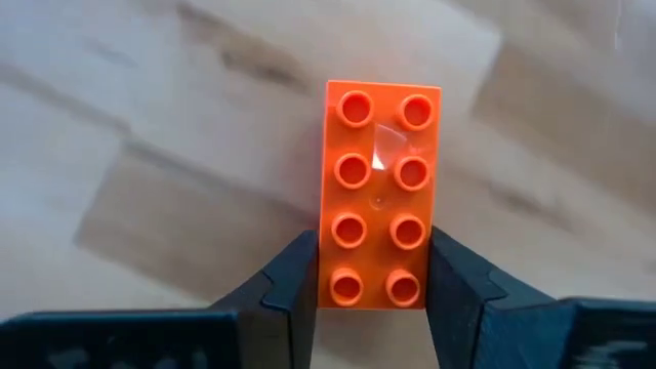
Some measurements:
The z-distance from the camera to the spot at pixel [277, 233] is 115 mm.
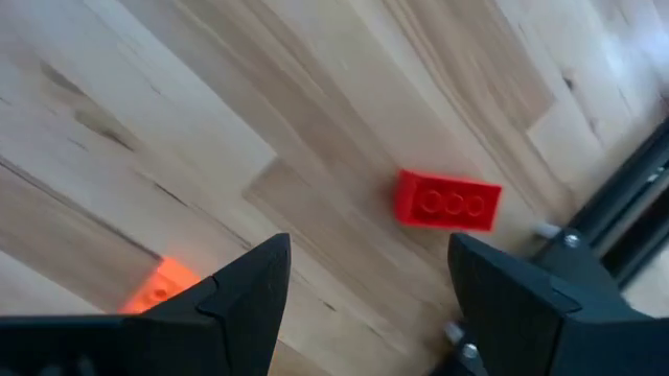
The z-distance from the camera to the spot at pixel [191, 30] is 170 mm.
